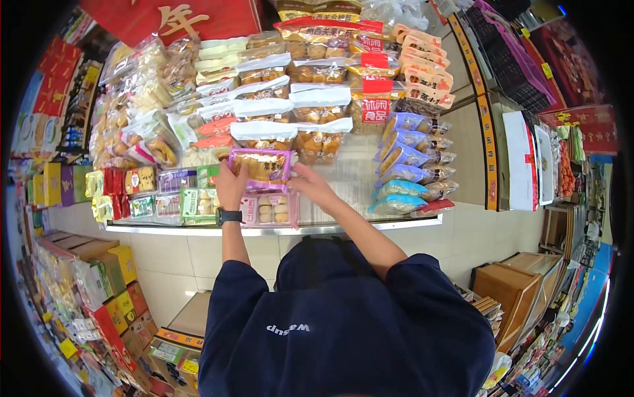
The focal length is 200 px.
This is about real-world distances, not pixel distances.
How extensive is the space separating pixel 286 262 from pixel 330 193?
0.919 feet

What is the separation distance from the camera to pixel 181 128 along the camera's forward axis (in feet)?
1.791

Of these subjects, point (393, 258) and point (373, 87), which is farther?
point (373, 87)

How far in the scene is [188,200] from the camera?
0.543 m

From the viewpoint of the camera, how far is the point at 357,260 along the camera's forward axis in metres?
0.487

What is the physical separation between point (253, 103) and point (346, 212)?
1.284 feet

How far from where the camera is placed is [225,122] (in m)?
0.535

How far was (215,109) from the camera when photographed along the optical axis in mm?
521

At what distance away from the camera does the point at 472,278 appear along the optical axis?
5.458ft

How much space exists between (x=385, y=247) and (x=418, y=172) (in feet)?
0.940

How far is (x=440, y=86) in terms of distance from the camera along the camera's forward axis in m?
0.504

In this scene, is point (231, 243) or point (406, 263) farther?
point (231, 243)

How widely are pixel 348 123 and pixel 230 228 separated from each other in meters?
0.413

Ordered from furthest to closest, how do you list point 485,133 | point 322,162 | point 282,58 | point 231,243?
point 485,133 > point 322,162 > point 282,58 > point 231,243

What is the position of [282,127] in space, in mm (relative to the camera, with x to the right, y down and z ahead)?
(-87, -202, 512)

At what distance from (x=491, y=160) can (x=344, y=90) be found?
39.16 inches

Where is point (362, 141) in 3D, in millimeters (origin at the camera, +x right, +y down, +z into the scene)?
(175, -225, 696)

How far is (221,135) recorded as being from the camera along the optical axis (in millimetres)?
551

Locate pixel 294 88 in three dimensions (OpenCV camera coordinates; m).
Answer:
(-0.057, -0.331, 0.514)

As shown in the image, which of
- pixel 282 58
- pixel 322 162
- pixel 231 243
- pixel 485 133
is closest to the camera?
pixel 231 243

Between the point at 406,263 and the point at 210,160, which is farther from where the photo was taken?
the point at 210,160

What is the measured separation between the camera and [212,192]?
54.8 centimetres

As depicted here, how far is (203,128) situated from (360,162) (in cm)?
54.9
